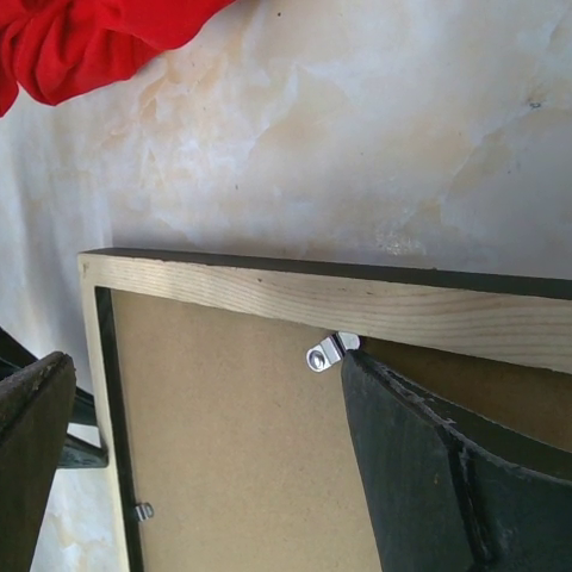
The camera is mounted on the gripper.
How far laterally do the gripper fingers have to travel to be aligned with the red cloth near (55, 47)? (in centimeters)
Estimate: 6.0cm left.
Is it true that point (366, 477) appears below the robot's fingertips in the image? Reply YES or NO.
YES.
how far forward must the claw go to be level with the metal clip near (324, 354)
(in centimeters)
About 0.5cm.
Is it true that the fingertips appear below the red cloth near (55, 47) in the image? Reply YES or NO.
YES.
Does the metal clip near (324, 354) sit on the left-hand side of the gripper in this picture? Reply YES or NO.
NO
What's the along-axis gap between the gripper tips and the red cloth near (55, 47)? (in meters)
Looks like 0.117m.
